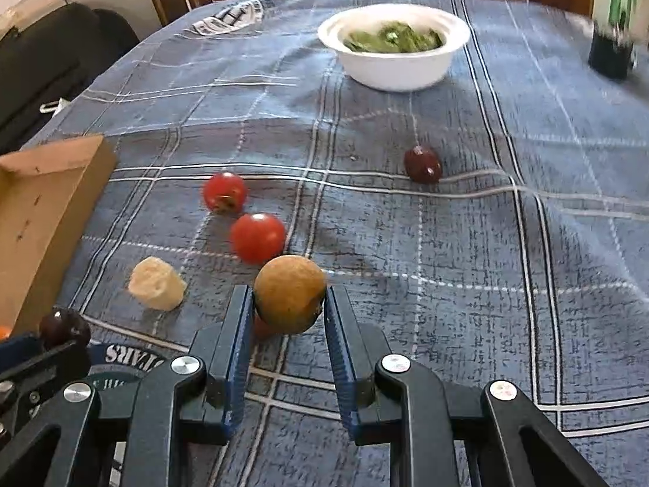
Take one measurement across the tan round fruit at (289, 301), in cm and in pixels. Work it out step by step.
Actual size ≈ 2.7 cm
Edge pixels: (288, 255), (291, 335)
Size in pixels = sqrt((291 - 288)^2 + (335 - 255)^2) = 80 px
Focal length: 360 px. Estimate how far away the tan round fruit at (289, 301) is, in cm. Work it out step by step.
Depth = focal length * actual size / size in pixels = 360 * 2.7 / 80 = 12.2 cm
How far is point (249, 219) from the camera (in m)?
0.225
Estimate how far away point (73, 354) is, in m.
0.131
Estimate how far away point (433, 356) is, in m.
0.164
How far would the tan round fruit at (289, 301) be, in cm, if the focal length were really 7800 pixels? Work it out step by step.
Depth = focal length * actual size / size in pixels = 7800 * 2.7 / 80 = 263.2 cm
